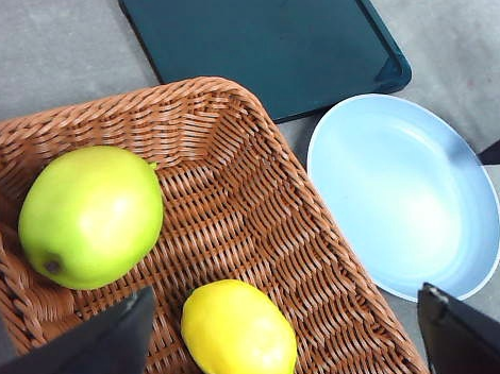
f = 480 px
the green apple width across: 2.8 inches
the yellow-green lemon z-depth: 10.5 inches
the flat black tray depth from viewpoint: 18.0 inches
closest between the brown wicker basket and the green apple: The green apple
